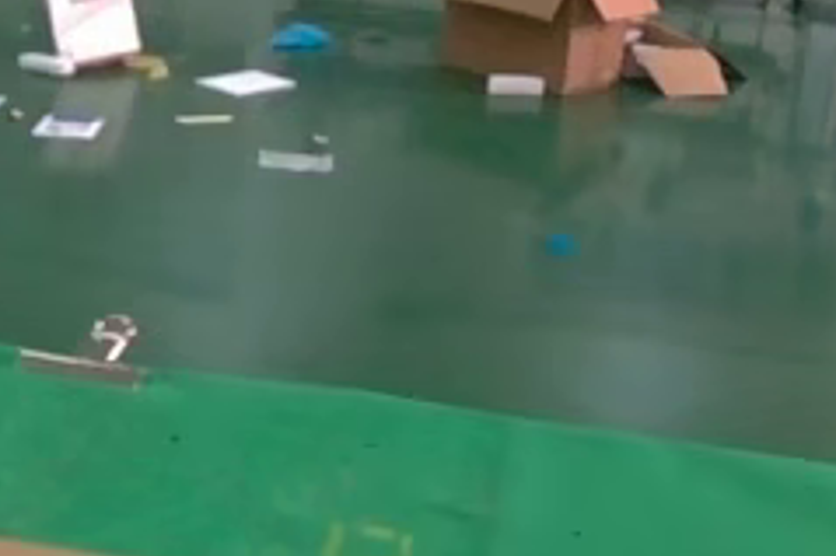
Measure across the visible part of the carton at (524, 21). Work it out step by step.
Actual span: about 58.7 cm
Edge pixels: (445, 12), (629, 33)
Span in the image = sqrt((629 - 445)^2 + (33 - 12)^2) = 185 px
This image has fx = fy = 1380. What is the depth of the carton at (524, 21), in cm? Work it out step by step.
Distance = focal length * actual span / span in the image = 1380 * 58.7 / 185 = 437.9 cm
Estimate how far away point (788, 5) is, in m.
5.28
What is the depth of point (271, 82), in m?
4.09
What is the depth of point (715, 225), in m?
3.25
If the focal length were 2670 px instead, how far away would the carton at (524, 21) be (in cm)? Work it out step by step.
Distance = focal length * actual span / span in the image = 2670 * 58.7 / 185 = 847.2 cm
